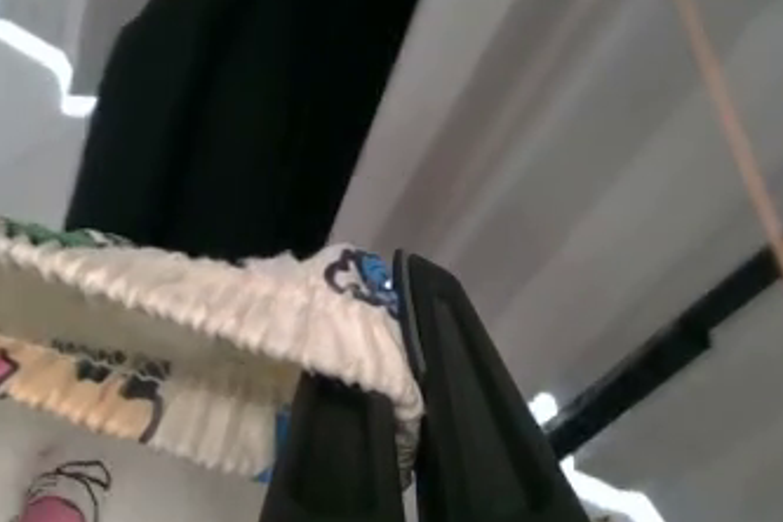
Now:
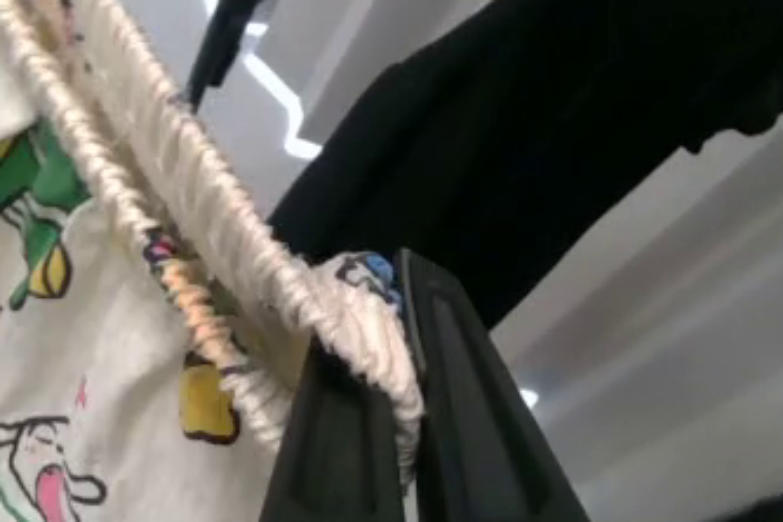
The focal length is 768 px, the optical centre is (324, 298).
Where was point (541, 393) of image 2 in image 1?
hidden
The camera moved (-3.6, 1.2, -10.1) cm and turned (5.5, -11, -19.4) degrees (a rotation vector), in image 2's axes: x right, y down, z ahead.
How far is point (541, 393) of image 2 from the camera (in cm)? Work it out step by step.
In image 1: hidden, so can't triangulate
Depth by eye ≈ 126.9 cm
